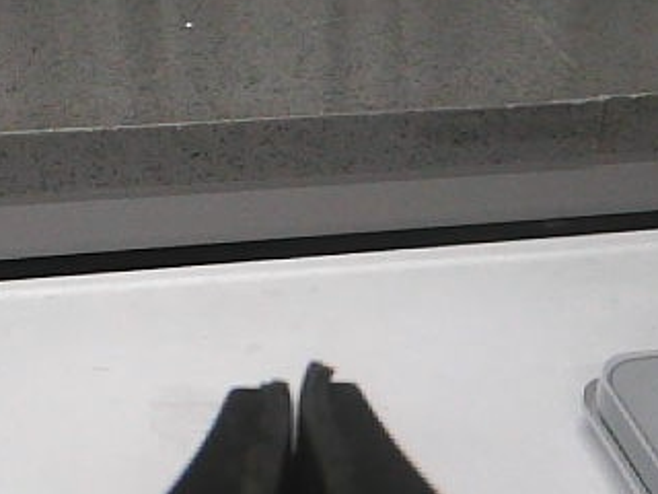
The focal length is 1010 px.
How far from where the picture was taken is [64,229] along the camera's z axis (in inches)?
22.62

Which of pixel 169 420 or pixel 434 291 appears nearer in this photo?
pixel 169 420

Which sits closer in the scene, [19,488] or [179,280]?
[19,488]

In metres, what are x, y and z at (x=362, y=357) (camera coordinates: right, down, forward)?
(0.018, 0.058, 0.533)

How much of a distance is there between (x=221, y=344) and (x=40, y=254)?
128 mm

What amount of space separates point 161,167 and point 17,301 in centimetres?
11.2

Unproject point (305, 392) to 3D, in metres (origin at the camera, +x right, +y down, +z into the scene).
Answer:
(-0.003, 0.017, 0.121)

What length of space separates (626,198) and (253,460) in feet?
1.888

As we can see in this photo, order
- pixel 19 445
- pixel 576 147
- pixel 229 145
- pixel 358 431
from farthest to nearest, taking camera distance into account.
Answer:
pixel 576 147 > pixel 229 145 > pixel 19 445 > pixel 358 431

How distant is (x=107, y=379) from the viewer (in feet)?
1.677

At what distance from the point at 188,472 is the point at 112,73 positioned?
53.5cm

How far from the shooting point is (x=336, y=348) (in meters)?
0.537

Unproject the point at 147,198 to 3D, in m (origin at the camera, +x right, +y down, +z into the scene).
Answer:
(-0.104, -0.028, 0.573)

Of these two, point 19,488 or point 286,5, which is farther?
point 286,5

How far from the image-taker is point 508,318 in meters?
0.567

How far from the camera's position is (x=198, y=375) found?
20.33 inches

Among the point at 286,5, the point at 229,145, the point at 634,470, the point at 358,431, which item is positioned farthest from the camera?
the point at 286,5

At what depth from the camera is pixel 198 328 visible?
0.549 m

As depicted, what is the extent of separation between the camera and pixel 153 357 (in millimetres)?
528

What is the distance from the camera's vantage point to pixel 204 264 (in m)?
0.602

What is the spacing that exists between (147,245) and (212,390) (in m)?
0.122

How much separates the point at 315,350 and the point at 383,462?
43.7 cm

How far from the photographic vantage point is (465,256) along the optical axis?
61.8 centimetres
